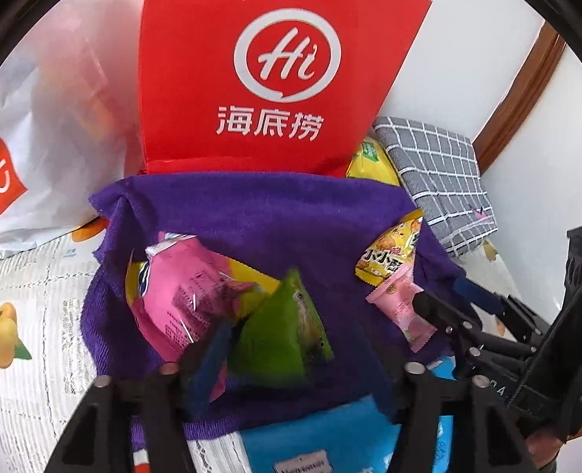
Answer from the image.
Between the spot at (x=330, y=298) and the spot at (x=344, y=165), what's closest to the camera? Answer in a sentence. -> That's the spot at (x=330, y=298).
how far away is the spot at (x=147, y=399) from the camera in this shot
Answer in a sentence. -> The spot at (x=147, y=399) sits about 5.1 cm away.
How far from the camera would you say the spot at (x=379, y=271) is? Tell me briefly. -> Close to 22.1 cm.
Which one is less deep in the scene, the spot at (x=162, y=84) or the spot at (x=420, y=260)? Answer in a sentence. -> Pretty sure it's the spot at (x=162, y=84).
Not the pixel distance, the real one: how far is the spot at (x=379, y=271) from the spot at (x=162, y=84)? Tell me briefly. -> About 24.9 cm apart.
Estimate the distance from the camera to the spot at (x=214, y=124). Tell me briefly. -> Close to 18.3 cm.
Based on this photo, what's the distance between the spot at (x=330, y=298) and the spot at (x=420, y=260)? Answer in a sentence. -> That's roughly 13.8 cm.
